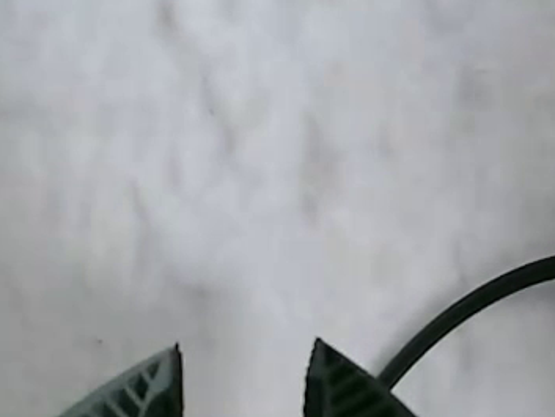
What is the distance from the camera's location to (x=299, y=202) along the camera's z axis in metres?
0.163

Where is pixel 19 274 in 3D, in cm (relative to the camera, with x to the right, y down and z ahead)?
(-6.4, 1.6, 17.1)

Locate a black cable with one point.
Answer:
(508, 285)

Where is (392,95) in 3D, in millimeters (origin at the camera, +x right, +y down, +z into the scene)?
(26, -25, 164)

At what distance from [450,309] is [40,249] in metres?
0.097

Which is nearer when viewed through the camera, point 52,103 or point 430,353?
point 430,353

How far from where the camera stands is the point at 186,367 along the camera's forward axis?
0.162 m

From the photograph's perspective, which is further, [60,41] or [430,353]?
[60,41]

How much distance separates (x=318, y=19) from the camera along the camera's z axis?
16.9 cm

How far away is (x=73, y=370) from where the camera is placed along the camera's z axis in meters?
0.166

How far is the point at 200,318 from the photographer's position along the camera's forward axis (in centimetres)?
16.3

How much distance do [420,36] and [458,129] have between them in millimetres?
23

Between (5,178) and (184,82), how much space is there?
0.051 m

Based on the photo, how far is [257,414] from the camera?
6.24 inches

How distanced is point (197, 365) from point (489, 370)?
6.4cm

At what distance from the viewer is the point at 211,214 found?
6.53 inches

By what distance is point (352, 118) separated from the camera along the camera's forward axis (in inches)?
6.47
